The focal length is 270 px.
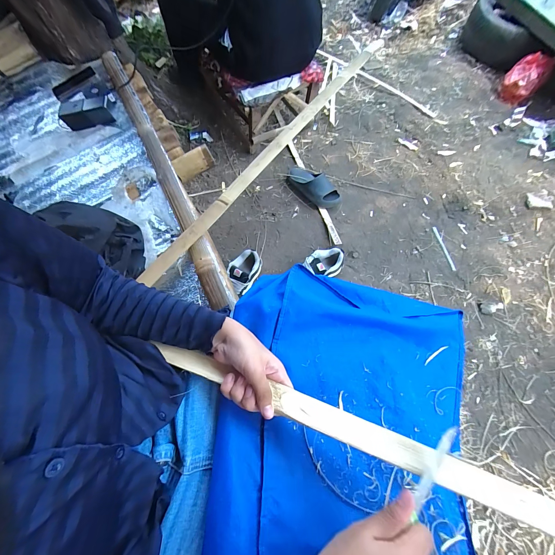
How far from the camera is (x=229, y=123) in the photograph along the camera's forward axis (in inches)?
58.60

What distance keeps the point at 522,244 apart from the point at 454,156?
0.54 meters

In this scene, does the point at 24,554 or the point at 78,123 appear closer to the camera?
the point at 24,554

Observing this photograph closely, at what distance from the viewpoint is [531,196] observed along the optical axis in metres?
1.23

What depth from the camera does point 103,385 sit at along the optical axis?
0.24m

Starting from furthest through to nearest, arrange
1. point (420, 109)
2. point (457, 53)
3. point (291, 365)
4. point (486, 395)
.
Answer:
1. point (457, 53)
2. point (420, 109)
3. point (486, 395)
4. point (291, 365)

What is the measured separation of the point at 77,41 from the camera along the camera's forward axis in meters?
0.90

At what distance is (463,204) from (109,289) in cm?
145.7

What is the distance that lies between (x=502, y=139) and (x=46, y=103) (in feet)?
6.61

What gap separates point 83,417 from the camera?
20.9cm

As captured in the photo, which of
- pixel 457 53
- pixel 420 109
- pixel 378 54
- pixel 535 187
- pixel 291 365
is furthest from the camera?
pixel 378 54

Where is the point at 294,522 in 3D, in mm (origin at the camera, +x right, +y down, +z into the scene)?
(19, 270, 297)

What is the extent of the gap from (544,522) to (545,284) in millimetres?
1208

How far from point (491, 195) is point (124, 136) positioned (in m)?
1.54

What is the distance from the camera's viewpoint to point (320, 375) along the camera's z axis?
0.39 metres

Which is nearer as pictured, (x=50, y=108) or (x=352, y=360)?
(x=352, y=360)

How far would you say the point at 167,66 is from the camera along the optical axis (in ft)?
4.58

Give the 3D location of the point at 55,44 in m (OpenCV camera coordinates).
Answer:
(-0.744, -0.783, 0.905)

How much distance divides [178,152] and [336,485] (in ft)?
2.66

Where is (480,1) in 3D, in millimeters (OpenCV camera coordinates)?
(1259, -1713, 1673)

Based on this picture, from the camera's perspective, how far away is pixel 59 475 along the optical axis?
184 millimetres

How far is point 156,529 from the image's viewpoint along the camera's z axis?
0.28 meters

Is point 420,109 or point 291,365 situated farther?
point 420,109
